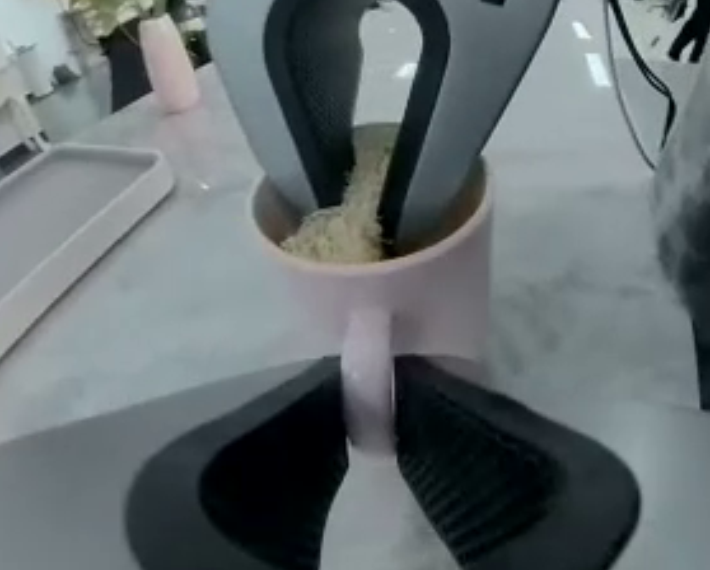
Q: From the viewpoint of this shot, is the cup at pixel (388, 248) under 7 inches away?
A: Yes.
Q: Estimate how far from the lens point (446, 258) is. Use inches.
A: The camera is 4.1 inches from point (446, 258).
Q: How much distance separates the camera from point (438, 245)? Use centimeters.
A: 10.2 centimeters, roughly.
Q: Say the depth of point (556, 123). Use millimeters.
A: Around 291 millimeters.
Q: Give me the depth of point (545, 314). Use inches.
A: The depth is 7.1 inches.
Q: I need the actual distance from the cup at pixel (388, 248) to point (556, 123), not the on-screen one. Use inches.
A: Roughly 10.2 inches.
